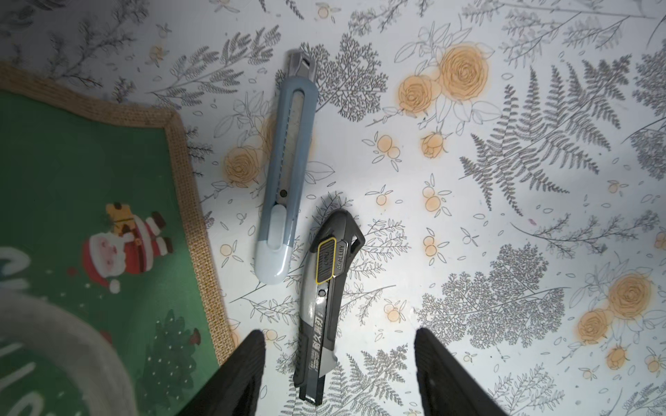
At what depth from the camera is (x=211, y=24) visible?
17.4 centimetres

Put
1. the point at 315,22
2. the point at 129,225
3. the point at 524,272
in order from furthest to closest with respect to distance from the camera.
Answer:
the point at 524,272
the point at 315,22
the point at 129,225

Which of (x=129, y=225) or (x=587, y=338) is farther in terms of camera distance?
(x=587, y=338)

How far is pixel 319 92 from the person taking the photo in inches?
7.20

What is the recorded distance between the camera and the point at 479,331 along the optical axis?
0.677 ft

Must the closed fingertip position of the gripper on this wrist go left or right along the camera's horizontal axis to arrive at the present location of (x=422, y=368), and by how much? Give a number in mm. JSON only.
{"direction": "right", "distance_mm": 27}

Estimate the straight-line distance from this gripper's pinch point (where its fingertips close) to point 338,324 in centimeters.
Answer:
11.4

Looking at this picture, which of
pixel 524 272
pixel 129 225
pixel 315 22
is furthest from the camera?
pixel 524 272

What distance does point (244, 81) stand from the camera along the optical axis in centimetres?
17.9

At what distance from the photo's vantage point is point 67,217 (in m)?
0.11

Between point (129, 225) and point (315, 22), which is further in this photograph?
point (315, 22)

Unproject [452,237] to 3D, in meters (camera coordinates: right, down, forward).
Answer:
(0.097, 0.024, 0.197)

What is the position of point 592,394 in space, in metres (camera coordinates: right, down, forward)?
(0.238, 0.164, 0.217)

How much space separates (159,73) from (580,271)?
0.38 meters

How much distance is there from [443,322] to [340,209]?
13.2 centimetres

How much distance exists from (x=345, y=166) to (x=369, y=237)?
5.8 centimetres

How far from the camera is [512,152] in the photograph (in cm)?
19.3

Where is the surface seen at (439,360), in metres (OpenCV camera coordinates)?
(0.032, 0.045, 0.073)

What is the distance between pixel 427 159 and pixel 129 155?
212 millimetres

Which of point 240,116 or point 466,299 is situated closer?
point 240,116

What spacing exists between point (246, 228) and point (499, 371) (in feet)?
0.83

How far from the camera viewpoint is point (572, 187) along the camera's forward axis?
7.80 inches

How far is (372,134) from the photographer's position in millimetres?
187

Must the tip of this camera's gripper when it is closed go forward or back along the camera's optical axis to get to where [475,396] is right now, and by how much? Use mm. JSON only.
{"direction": "back", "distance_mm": 34}

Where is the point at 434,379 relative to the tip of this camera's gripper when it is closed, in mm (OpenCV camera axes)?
(28, -4, -28)

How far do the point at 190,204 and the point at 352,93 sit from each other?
0.15 metres

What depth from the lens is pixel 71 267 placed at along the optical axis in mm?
105
